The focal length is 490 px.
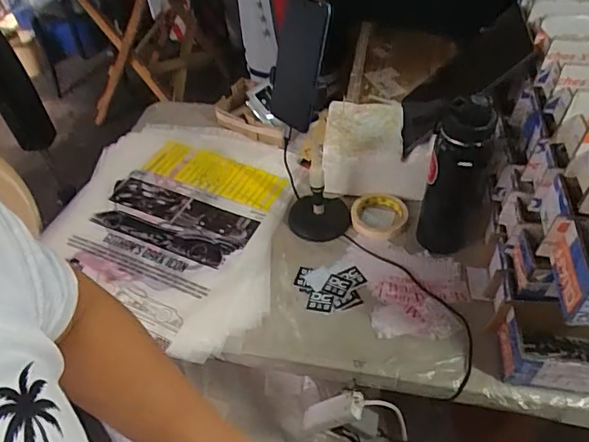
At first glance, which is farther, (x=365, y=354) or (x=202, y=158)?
(x=202, y=158)

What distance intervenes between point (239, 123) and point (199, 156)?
11.5 centimetres

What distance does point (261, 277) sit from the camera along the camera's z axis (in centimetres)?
80.0

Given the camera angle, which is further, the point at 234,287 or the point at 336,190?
the point at 336,190

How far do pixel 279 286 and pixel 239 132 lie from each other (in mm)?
426

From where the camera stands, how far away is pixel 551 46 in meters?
0.649

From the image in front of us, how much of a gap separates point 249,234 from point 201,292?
14.4 centimetres

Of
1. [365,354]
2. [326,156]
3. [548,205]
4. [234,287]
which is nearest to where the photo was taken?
[548,205]

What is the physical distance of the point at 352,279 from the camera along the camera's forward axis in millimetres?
787

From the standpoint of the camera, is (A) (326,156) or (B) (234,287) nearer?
(B) (234,287)

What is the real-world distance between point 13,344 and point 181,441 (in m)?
0.206

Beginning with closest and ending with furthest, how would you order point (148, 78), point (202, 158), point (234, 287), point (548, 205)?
point (548, 205), point (234, 287), point (202, 158), point (148, 78)

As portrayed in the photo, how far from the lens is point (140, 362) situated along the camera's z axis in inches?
16.18

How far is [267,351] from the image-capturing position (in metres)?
0.701

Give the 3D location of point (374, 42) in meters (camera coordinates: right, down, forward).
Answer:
(0.254, -0.565, 1.542)

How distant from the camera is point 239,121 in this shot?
104.6 cm

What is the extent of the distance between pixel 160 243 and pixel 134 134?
36.1cm

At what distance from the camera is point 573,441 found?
1323mm

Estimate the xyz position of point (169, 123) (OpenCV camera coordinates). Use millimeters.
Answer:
(-284, -222, 1104)

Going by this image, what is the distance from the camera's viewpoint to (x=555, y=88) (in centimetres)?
62.2

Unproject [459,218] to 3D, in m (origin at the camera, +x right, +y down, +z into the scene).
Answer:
(0.299, -0.005, 0.880)

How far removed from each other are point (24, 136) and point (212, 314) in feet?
2.256

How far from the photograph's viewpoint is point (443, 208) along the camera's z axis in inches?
35.09
